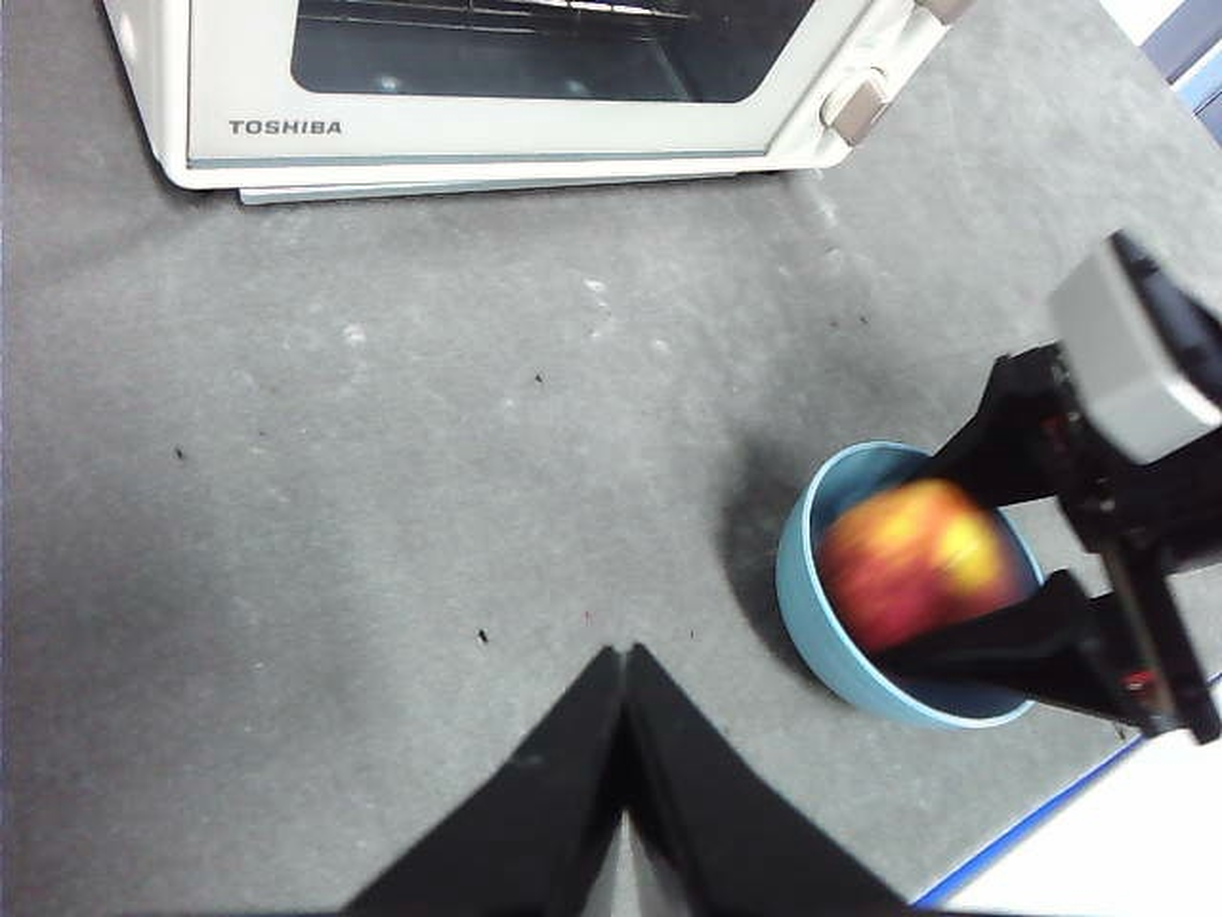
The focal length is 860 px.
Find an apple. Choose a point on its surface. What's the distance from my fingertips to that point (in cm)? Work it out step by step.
Where the fingertips would meet: pixel (632, 668), depth ≈ 12.3 cm
Apple: pixel (913, 562), depth ≈ 33.5 cm
Ahead = object depth − fingertip depth = 33.5 − 12.3 = 21.2 cm
Right of the fingertips ≈ 11.0 cm
Down from the fingertips ≈ 1.0 cm
Straight-line distance = √(ahead² + right² + down²) = √(21.2² + 11.0² + 1.0²) = 23.9 cm
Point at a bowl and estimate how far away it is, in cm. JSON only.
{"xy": [863, 469], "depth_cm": 36.8}
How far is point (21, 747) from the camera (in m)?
0.249
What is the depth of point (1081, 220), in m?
0.685
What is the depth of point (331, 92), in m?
0.323
